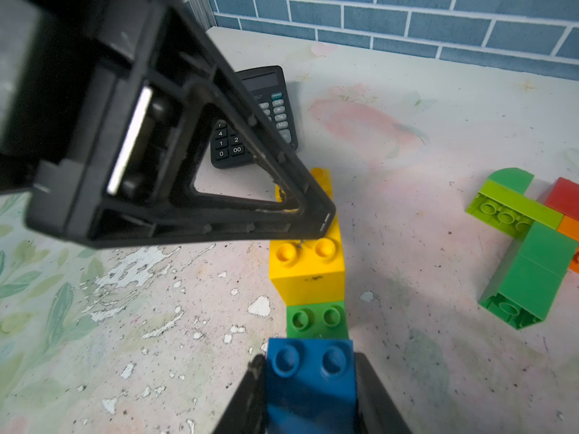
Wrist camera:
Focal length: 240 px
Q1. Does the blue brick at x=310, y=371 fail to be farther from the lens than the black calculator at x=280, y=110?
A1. yes

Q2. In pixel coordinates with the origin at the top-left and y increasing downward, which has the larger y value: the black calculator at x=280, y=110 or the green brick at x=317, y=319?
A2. the green brick

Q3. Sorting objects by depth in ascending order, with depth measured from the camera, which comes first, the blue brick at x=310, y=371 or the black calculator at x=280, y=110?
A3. the blue brick

